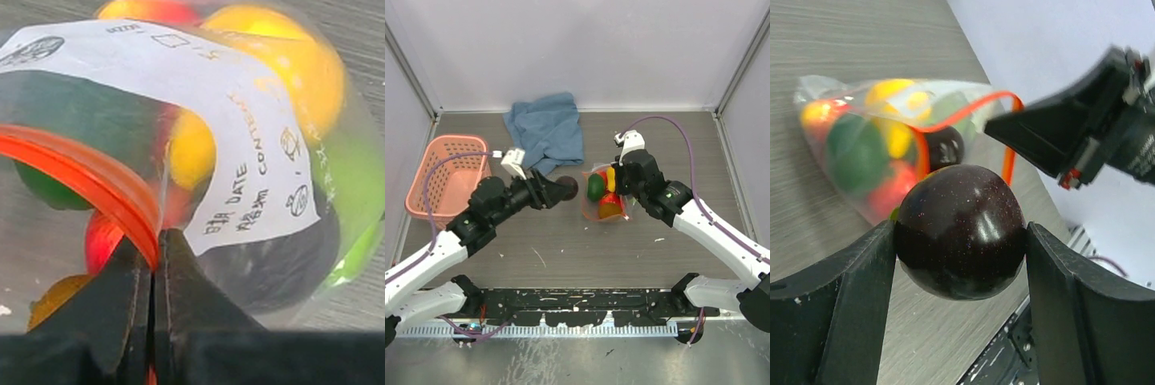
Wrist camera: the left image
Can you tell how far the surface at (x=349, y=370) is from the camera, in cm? 3.4 cm
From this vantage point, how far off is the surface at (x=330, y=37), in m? 0.363 m
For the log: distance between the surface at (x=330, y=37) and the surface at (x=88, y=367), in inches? 13.8 in
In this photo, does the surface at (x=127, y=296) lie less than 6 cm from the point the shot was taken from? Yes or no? no
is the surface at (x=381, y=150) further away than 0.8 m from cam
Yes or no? no
